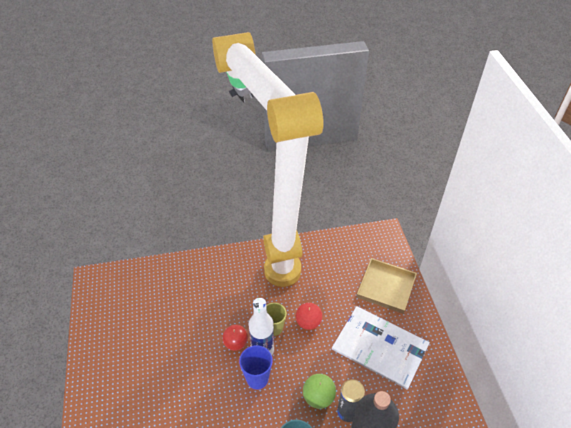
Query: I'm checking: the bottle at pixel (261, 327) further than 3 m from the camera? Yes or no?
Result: No.
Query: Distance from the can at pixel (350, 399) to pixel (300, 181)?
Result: 0.50 m.
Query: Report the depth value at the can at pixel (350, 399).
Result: 1.22 m.
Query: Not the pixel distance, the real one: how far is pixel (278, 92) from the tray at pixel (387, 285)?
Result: 0.74 m.
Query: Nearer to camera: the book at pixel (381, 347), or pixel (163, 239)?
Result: The book at pixel (381, 347).
